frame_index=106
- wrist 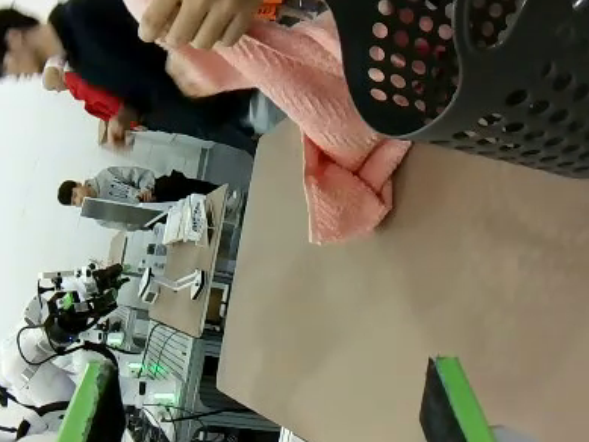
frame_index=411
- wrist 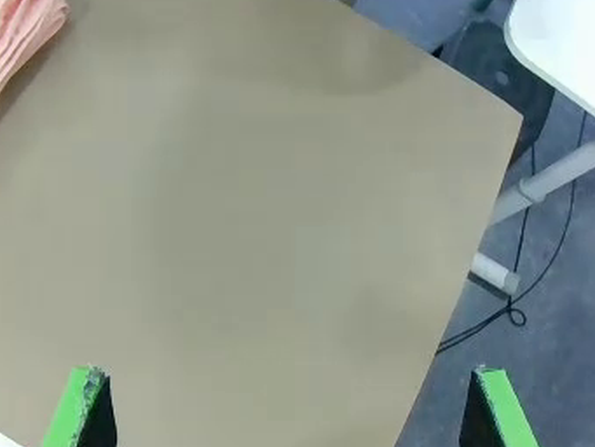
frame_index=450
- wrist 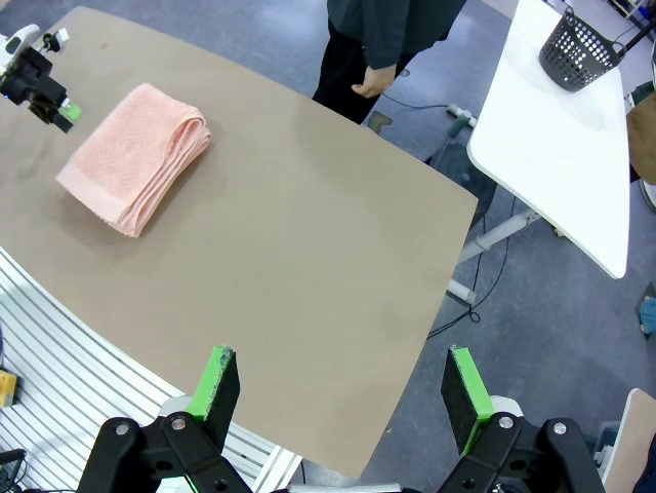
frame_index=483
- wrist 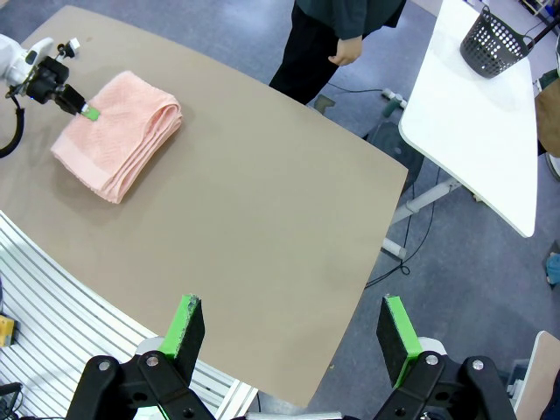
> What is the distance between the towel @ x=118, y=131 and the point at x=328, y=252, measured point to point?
I'd say 0.49 meters.
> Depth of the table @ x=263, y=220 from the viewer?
0.63 meters.
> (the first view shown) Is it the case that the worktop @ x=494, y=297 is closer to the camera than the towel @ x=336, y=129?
yes
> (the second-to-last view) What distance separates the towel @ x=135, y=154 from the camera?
Around 0.56 meters.
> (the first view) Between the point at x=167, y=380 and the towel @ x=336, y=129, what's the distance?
That's roughly 1.77 meters.
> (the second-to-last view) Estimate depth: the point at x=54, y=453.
Approximately 0.55 meters.
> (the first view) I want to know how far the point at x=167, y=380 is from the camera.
2.17 meters from the camera.
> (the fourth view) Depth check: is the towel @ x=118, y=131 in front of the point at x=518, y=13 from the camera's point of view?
yes
